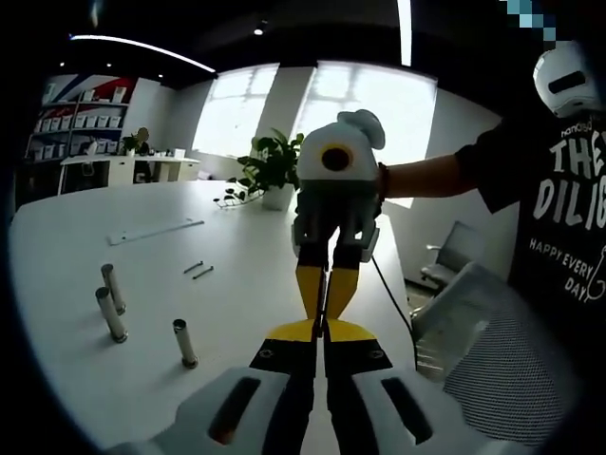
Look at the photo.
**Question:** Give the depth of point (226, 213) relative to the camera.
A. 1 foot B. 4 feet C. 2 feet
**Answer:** C

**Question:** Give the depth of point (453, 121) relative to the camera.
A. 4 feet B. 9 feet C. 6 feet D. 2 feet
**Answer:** C

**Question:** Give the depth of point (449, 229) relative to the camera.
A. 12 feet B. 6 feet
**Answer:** B

